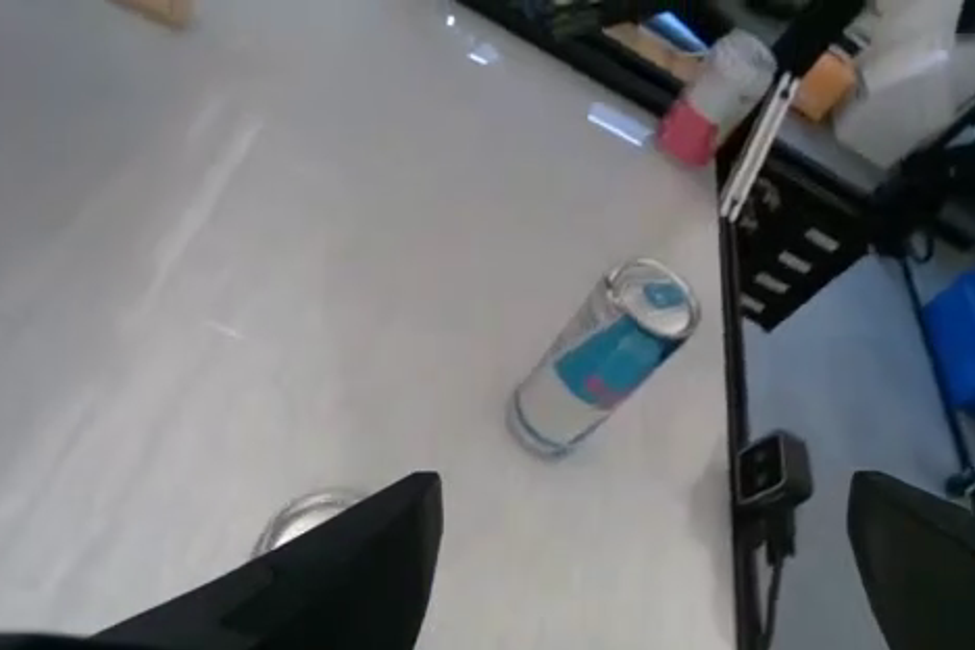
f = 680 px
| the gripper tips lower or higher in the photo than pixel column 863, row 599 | higher |
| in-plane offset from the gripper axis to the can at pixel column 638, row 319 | right by 1.8 cm, down by 2.6 cm |
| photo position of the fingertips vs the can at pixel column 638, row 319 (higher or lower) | lower |
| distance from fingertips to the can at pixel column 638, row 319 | 21.8 cm |
